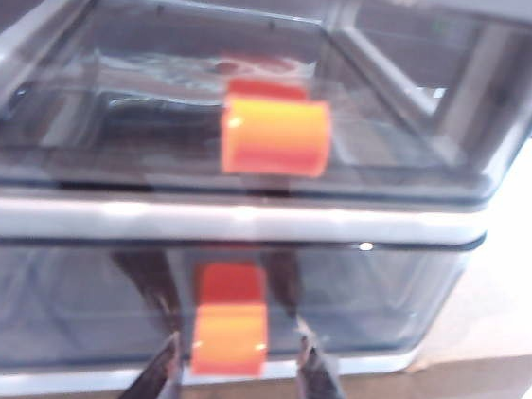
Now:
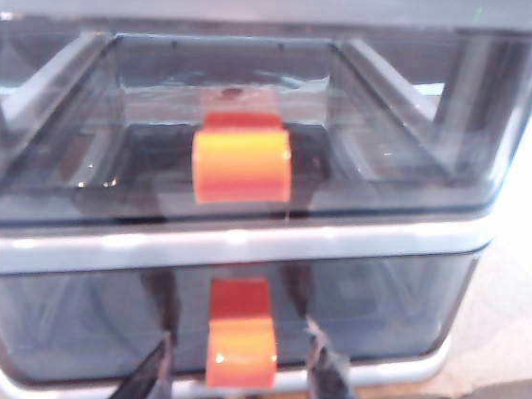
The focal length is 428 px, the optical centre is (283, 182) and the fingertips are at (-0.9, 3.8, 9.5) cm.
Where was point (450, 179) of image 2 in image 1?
[450, 171]
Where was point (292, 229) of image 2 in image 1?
[300, 210]
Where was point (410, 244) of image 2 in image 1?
[411, 232]
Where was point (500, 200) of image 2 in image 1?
[495, 197]
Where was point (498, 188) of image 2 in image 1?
[497, 183]
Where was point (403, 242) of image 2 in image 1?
[407, 229]
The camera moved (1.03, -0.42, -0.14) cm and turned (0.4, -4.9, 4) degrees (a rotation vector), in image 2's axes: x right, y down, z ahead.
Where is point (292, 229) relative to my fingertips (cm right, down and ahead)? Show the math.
Match in image 1: (300, 210)
Lens distortion: small
With the camera's turn undone = (300, 210) rotated by (-0.4, 4.9, -4) degrees = (339, 211)
Parallax in x = 339 - 292 = 47 px
Pixels from centre = 339 - 283 = 56 px
Depth = (focal length * move right - pixels from centre * move ahead) / parallax = (428 * 1.03 - 56 * (-0.14)) / 47 = (440.84 - (-7.84)) / 47 = 448.68 / 47 = 9.5 cm
Right of the camera = (x - centre x) * depth / focal length = (292 - 283) * 9.5 / 428 = 0.2 cm
Down from the camera = (y - centre y) * depth / focal length = (229 - 182) * 9.5 / 428 = 1.0 cm
From the fingertips = (right, down, depth) - fingertips = (0.2, 1.0, 9.5) - (-0.9, 3.8, 9.5) = (1.1, -2.8, 0.0) cm
Would the fingertips close on that exact spot? no
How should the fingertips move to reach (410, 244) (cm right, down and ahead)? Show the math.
Match in image 1: (411, 232)
Lens distortion: small
With the camera's turn undone = (411, 232) rotated by (-0.4, 4.9, -4) degrees = (456, 226)
Parallax in x = 456 - 410 = 46 px
Pixels from centre = 456 - 283 = 173 px
Depth = (focal length * move right - pixels from centre * move ahead) / parallax = (428 * 1.03 - 173 * (-0.14)) / 46 = (440.84 - (-24.22)) / 46 = 465.06 / 46 = 10.1 cm
Right of the camera = (x - centre x) * depth / focal length = (410 - 283) * 10.1 / 428 = 3.0 cm
Down from the camera = (y - centre y) * depth / focal length = (244 - 182) * 10.1 / 428 = 1.5 cm
From the fingertips = (right, down, depth) - fingertips = (3.0, 1.5, 10.1) - (-0.9, 3.8, 9.5) = (3.9, -2.3, 0.6) cm
Would the fingertips close on that exact spot? no
